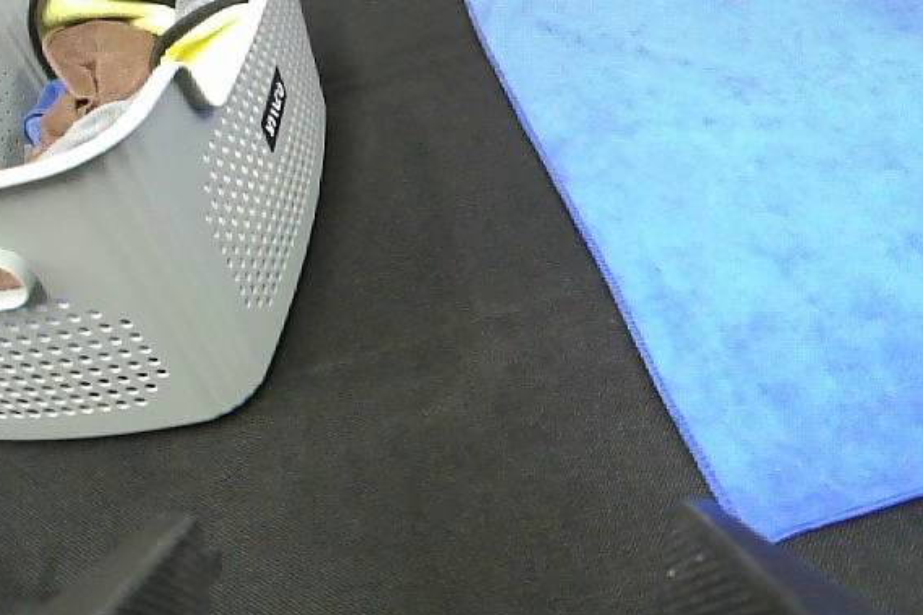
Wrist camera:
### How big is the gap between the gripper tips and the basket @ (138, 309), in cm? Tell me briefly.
The distance from the fingertips to the basket @ (138, 309) is 29.1 centimetres.

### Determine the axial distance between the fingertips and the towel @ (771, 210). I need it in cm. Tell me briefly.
Depth-wise, along the approach, the towel @ (771, 210) lies in front of the fingers by 38.9 centimetres.

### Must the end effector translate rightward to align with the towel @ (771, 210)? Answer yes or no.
Yes.

